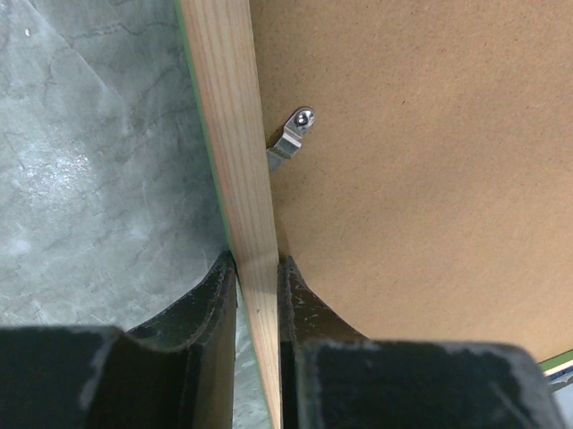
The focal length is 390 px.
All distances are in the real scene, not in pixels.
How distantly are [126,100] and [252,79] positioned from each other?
0.116ft

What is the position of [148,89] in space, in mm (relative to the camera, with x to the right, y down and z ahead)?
(-38, -34, 104)

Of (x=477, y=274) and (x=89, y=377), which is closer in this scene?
(x=89, y=377)

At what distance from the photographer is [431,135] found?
0.448ft

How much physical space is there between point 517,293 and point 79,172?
249 millimetres

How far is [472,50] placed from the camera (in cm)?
12.1

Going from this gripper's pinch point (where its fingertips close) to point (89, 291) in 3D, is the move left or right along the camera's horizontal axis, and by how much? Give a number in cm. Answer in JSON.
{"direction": "left", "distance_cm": 6.3}

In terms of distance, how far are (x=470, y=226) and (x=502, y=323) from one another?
0.410 feet

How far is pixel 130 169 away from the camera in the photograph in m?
0.117

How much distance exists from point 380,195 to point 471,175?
4.1cm

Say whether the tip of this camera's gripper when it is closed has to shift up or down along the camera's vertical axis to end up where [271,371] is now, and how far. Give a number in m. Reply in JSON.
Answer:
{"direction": "down", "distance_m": 0.059}

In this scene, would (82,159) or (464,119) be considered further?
(464,119)

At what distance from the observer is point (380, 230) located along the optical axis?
0.159 metres

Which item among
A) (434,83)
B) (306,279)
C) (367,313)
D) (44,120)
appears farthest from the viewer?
(367,313)

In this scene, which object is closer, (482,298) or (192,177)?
(192,177)

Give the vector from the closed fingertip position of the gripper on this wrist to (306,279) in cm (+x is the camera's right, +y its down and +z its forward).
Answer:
(1.8, 0.9, 1.5)

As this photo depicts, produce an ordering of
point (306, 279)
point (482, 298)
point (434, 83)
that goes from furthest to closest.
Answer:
point (482, 298) > point (306, 279) > point (434, 83)

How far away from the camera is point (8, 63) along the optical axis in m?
0.090

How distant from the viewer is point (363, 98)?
0.390ft

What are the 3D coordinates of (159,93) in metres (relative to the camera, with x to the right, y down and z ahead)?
(-0.035, -0.034, 0.106)

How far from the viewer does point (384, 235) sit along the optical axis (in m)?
0.162

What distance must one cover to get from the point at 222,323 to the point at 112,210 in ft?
0.200

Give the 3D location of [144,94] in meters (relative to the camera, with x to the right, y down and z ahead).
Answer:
(-0.039, -0.033, 0.105)

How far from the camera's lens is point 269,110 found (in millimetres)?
113

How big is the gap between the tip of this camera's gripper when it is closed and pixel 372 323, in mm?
88

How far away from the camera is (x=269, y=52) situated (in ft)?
0.336

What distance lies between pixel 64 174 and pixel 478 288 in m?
0.211
